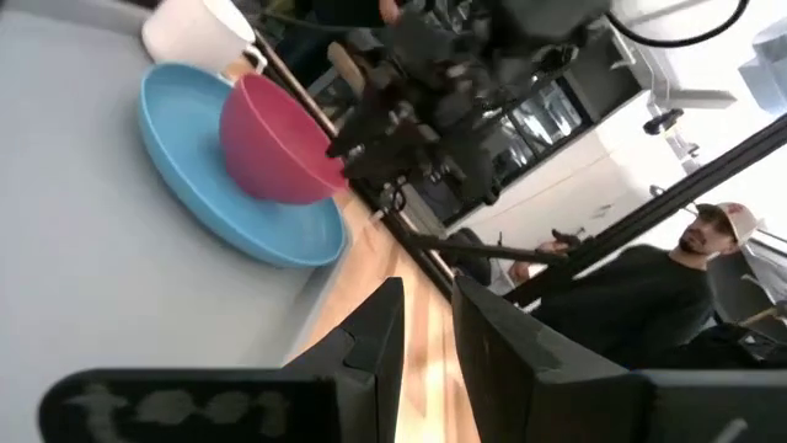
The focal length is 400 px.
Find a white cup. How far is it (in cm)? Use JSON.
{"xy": [198, 32], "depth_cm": 42.0}
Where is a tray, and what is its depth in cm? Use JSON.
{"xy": [129, 291], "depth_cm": 26.3}
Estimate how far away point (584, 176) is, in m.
3.92
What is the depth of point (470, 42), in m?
0.29
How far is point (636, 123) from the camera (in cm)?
380.7
